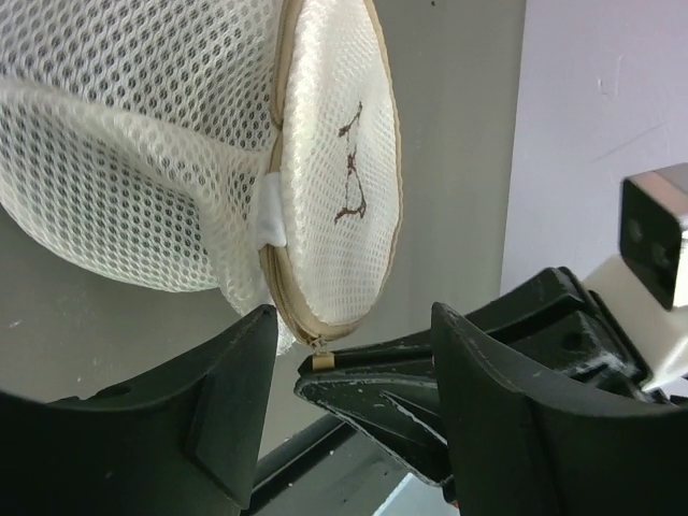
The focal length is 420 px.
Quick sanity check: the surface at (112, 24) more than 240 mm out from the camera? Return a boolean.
false
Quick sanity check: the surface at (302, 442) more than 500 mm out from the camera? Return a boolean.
false
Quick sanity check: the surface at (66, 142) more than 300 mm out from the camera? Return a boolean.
false
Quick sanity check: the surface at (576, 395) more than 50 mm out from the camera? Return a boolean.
true
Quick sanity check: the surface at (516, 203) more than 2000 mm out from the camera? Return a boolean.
false
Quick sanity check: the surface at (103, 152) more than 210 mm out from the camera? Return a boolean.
false
